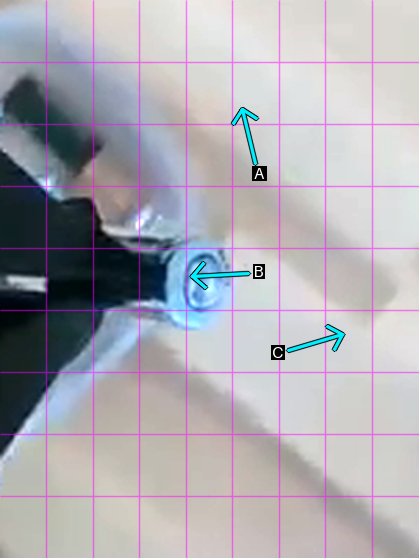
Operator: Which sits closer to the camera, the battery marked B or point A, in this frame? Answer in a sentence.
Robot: I'd say the battery marked B.
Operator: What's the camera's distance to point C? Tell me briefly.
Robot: 11.1 inches.
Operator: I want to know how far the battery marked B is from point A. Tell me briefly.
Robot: About 7.1 inches.
